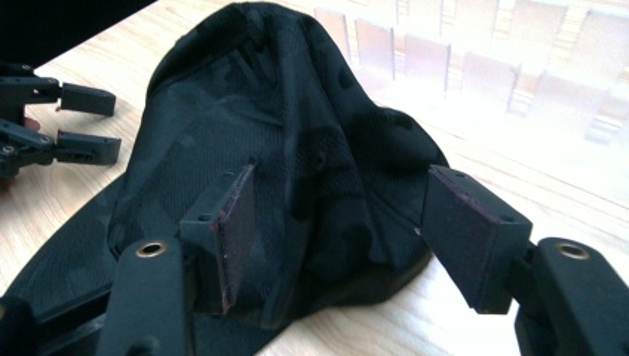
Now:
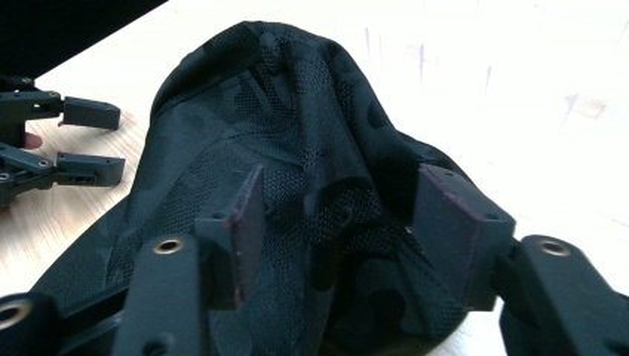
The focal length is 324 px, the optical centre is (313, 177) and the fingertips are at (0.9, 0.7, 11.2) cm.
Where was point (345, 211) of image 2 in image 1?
[319, 156]
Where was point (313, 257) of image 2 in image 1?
[292, 191]
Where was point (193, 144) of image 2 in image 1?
[186, 119]
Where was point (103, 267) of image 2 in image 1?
[103, 229]
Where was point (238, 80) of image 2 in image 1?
[227, 60]
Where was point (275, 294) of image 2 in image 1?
[260, 235]
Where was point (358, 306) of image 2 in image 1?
[331, 239]
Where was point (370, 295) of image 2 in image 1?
[342, 230]
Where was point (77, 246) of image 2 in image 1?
[77, 217]
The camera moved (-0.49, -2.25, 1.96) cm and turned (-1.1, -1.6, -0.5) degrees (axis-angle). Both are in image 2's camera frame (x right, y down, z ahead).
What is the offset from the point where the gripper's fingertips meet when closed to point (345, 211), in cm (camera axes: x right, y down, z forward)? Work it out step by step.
In image 1: (319, 156)
Lens distortion: small
Corrected for the turn = (319, 156) rotated by (1.1, 1.6, 0.5) degrees = (328, 150)
Shift in y = 150 − 211 = -61 px
Pixels from centre = 150 − 177 = -27 px
Depth = (focal length × move down − pixels from centre × move ahead) ÷ shift = (324 × (-2.25) − (-27) × 1.96) ÷ (-61) = (-729 − (-52.92)) ÷ (-61) = -676.08 ÷ (-61) = 11.1 cm
Right of the camera = (x − centre x) × depth ÷ focal length = (345 − 313) × 11.1 ÷ 324 = 1.1 cm
Down from the camera = (y − centre y) × depth ÷ focal length = (211 − 177) × 11.1 ÷ 324 = 1.2 cm
From the fingertips = (right, down, depth) − fingertips = (1.1, 1.2, 11.1) − (0.9, 0.7, 11.2) = (0.2, 0.5, -0.1) cm
If I closed now, would that point be between the fingertips? yes
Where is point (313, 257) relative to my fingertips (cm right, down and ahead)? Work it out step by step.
In image 1: (292, 191)
Lens distortion: small
Corrected for the turn = (292, 191) rotated by (1.1, 1.6, 0.5) degrees = (301, 185)
Shift in y = 185 − 257 = -72 px
Pixels from centre = 185 − 177 = 8 px
Depth = (focal length × move down − pixels from centre × move ahead) ÷ shift = (324 × (-2.25) − 8 × 1.96) ÷ (-72) = (-729 − 15.68) ÷ (-72) = -744.68 ÷ (-72) = 10.3 cm
Right of the camera = (x − centre x) × depth ÷ focal length = (313 − 313) × 10.3 ÷ 324 = 0.0 cm
Down from the camera = (y − centre y) × depth ÷ focal length = (257 − 177) × 10.3 ÷ 324 = 2.5 cm
From the fingertips = (right, down, depth) − fingertips = (0.0, 2.5, 10.3) − (0.9, 0.7, 11.2) = (-0.9, 1.8, -0.9) cm
If I closed now, would that point be between the fingertips? maybe
